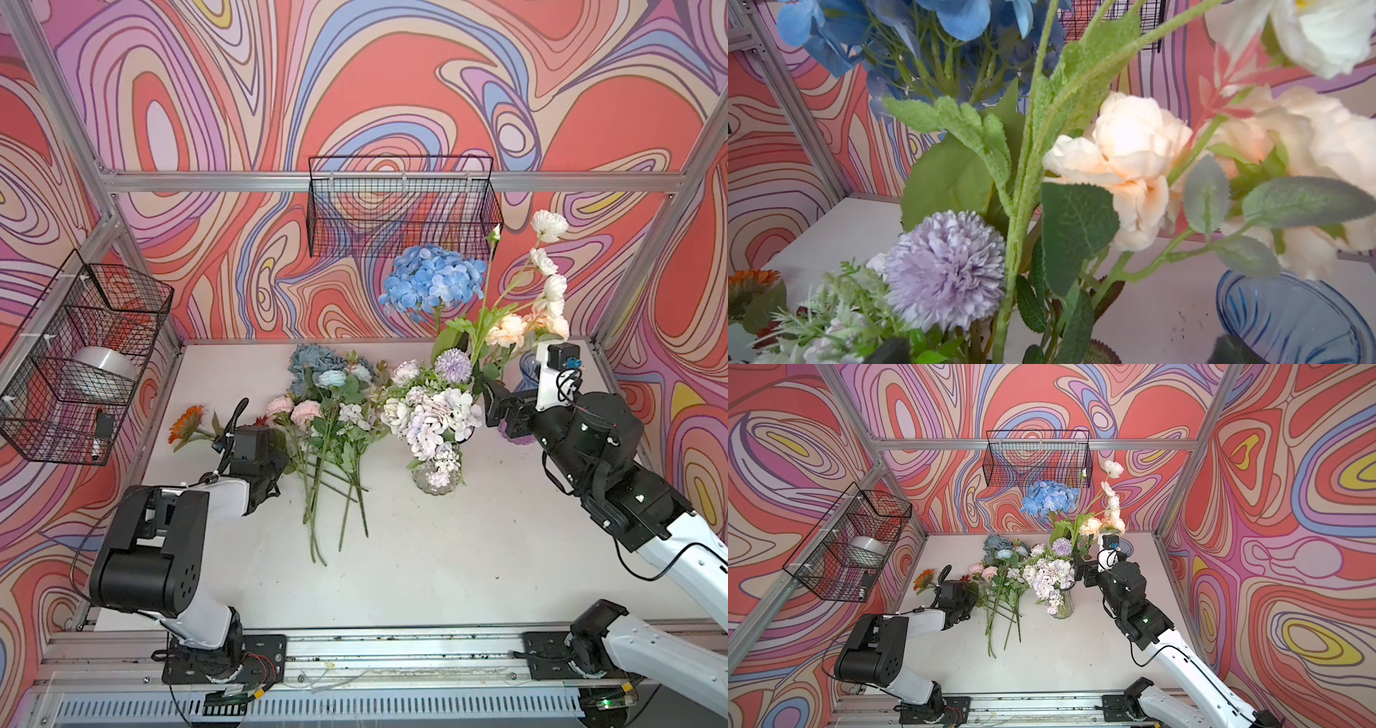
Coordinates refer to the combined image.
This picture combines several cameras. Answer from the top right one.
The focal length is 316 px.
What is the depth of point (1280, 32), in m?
0.10
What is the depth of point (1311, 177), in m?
0.11
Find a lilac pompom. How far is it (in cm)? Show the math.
Location: (944, 278)
Endpoints: (883, 269), (1004, 273)
Apparent size = √((1004 − 883)² + (273 − 269)²) = 121 px
Actual size ≈ 5.7 cm
Depth = focal length × actual size ÷ apparent size = 316 × 5.7 ÷ 121 = 14.9 cm
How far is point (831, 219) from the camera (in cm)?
75.4
